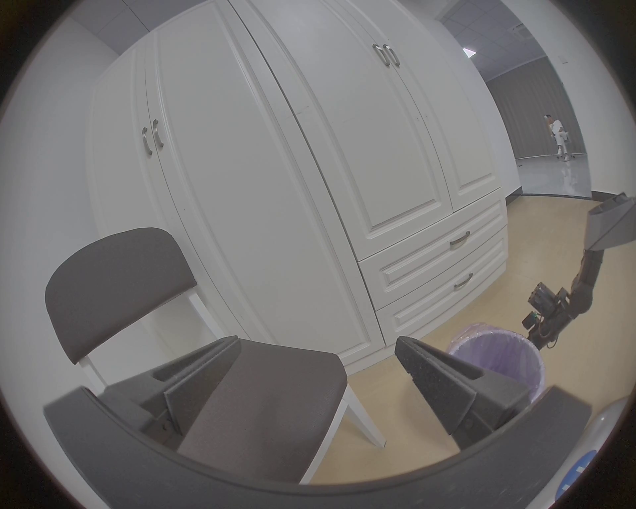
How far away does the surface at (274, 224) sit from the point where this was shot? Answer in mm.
Around 430 mm
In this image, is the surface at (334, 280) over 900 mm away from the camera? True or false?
False
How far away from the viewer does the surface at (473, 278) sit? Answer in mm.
Around 572 mm
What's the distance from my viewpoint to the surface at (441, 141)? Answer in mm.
Around 434 mm
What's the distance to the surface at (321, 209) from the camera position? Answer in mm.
Around 437 mm
